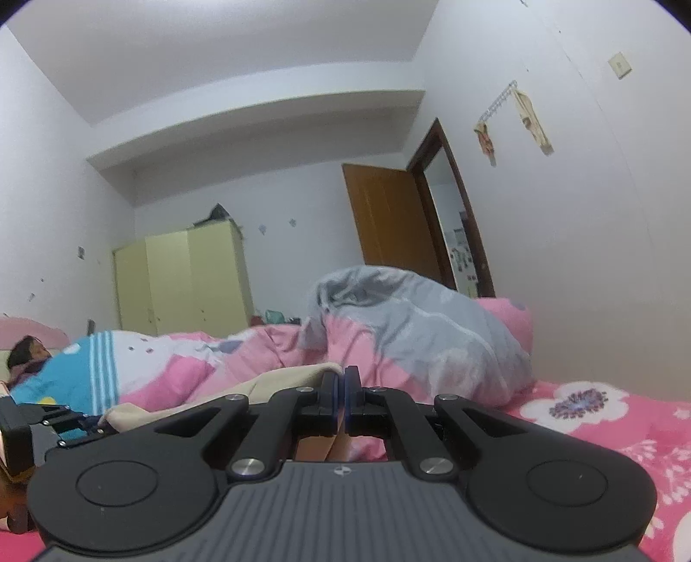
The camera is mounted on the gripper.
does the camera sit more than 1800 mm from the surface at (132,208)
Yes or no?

Yes

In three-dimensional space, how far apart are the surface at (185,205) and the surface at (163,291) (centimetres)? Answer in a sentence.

A straight line from the surface at (185,205) to the surface at (163,291) would be 92 cm long.

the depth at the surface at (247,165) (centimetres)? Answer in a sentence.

From the viewpoint of this photo, the surface at (247,165) is 263 cm away.

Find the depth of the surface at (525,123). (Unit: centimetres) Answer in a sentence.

In camera coordinates, the surface at (525,123) has a depth of 119 cm.

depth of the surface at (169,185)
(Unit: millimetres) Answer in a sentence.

The camera is separated from the surface at (169,185) by 2530 mm.

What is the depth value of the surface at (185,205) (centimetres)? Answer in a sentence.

In camera coordinates, the surface at (185,205) has a depth of 255 cm.

